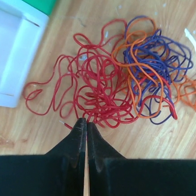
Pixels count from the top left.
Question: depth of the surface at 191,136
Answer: 10 inches

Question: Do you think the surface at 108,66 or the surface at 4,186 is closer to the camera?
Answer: the surface at 4,186

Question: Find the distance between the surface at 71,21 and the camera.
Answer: 10 inches

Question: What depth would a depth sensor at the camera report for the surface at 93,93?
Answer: 10 inches

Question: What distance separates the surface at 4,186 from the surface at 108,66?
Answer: 9 inches

